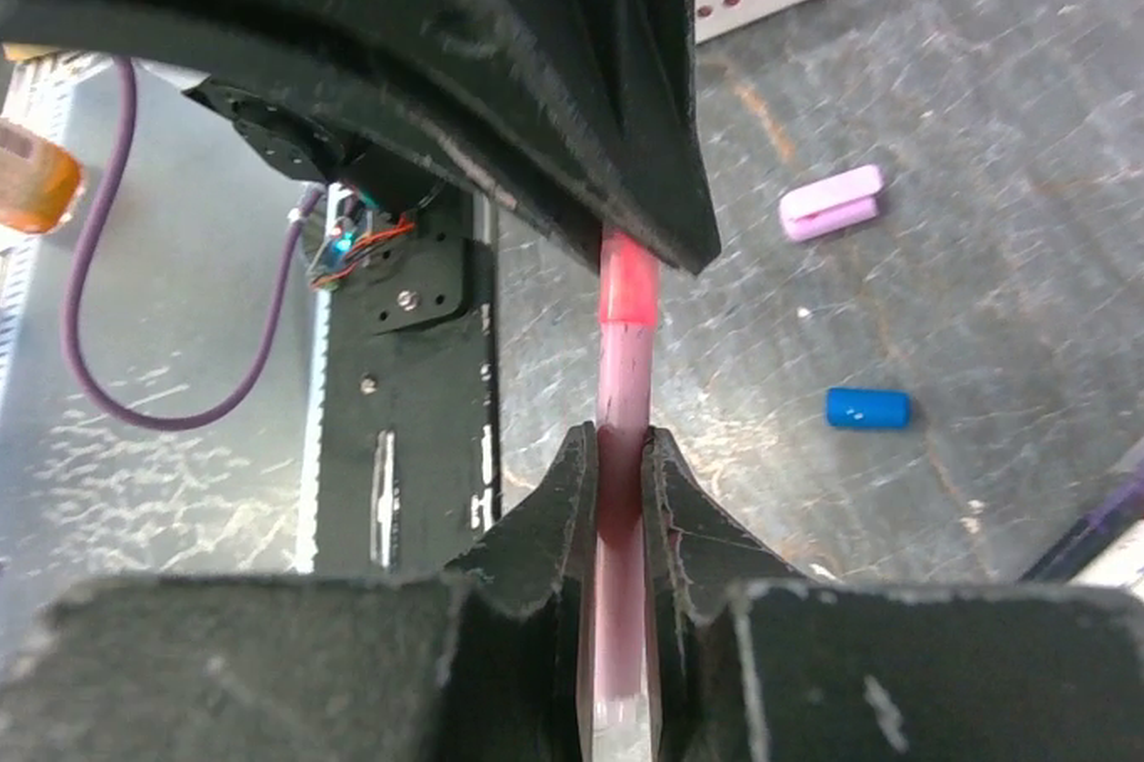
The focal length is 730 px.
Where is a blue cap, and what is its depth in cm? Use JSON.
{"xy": [858, 408], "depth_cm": 28.8}
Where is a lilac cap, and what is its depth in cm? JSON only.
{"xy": [824, 207], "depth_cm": 31.5}
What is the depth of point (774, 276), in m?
0.335
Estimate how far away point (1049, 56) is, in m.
0.311
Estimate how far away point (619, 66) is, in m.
0.126
